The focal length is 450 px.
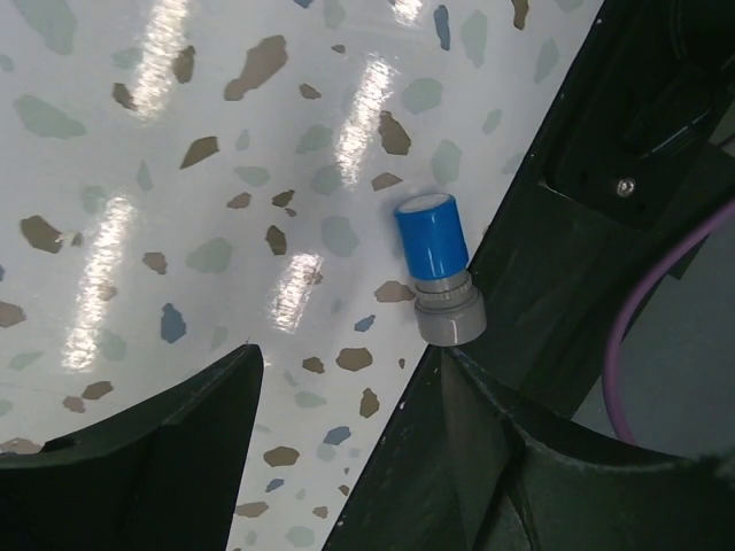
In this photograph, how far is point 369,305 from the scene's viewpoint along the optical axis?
0.221 m

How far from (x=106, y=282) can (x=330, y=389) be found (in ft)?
0.382

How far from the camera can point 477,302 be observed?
20.1 cm

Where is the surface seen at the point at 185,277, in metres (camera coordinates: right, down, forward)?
(-0.083, -0.001, 0.195)

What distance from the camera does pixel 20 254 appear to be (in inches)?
6.91

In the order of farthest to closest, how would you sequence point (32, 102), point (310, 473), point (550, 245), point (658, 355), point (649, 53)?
point (658, 355) > point (310, 473) > point (550, 245) > point (649, 53) > point (32, 102)

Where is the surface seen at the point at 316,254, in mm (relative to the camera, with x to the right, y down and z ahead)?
(-27, -11, 205)

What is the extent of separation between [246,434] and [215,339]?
92mm

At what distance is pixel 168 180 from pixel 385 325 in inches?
4.69

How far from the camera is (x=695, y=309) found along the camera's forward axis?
0.874ft

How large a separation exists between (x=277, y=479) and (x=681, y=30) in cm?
28.9

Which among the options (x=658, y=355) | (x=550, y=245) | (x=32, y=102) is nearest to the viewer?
(x=32, y=102)

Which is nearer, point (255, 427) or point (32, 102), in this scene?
point (32, 102)

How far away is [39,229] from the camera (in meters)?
0.174

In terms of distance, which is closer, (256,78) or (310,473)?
(256,78)

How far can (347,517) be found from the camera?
274 millimetres

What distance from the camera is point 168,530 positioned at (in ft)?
0.255

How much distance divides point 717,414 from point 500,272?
22.1 centimetres

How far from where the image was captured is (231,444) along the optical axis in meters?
0.113

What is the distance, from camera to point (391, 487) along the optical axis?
0.888 feet

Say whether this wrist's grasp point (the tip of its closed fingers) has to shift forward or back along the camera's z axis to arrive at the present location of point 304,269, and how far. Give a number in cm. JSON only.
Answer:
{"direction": "forward", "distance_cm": 5.8}

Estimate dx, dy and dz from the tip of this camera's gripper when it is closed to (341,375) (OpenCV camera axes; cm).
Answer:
(-0.9, 2.6, 8.5)

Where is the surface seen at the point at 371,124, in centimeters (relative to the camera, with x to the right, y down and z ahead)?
(-0.1, -6.5, 18.8)

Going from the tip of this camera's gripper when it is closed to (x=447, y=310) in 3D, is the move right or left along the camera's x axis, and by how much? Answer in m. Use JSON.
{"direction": "right", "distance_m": 0.040}

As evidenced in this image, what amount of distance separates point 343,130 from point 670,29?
14.4 cm

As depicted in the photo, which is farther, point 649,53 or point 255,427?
point 255,427

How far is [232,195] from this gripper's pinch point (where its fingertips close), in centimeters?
8.7
